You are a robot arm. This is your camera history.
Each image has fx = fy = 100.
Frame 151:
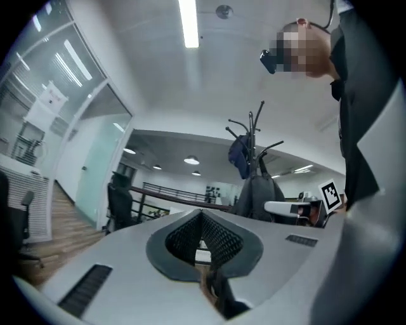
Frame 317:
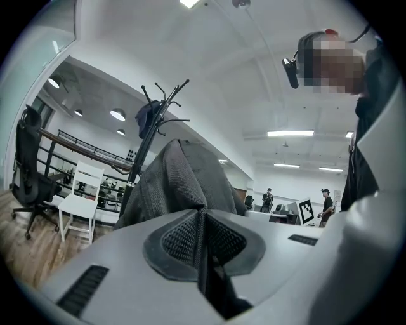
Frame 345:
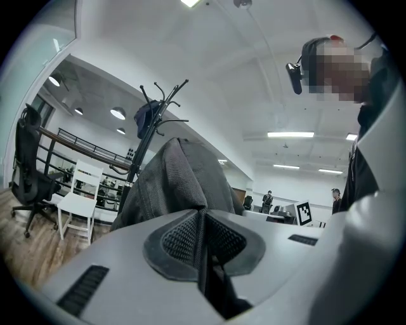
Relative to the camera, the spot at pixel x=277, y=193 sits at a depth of 14.6 feet.
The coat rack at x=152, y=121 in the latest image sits 1.7 feet from the camera.
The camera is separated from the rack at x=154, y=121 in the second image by 1.7 feet.
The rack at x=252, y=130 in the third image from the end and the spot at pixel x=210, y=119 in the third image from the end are 5.0 feet apart.
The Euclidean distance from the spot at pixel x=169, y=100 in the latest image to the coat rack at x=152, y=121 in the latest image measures 0.6 feet.
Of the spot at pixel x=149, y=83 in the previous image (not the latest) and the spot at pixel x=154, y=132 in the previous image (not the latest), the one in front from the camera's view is the spot at pixel x=154, y=132 in the previous image (not the latest).
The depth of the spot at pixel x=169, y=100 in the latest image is 1.8 feet.
